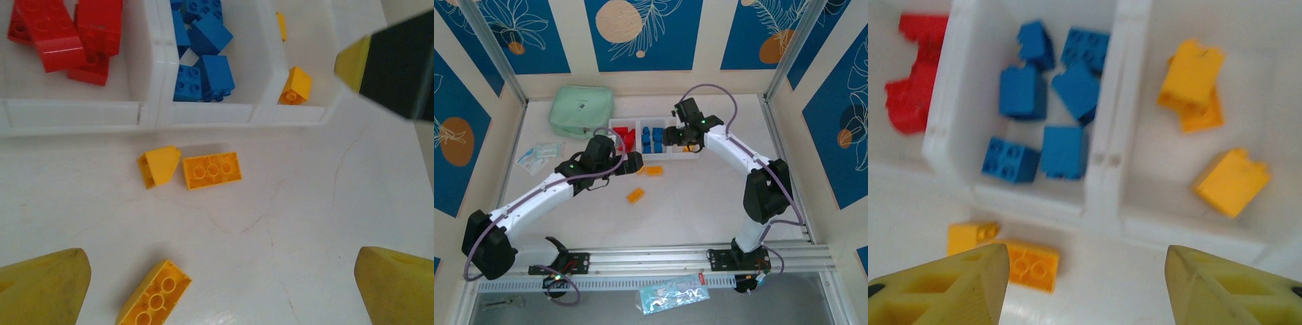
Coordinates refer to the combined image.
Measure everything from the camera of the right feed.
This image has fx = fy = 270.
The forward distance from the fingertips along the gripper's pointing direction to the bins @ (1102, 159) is 0.07 metres.
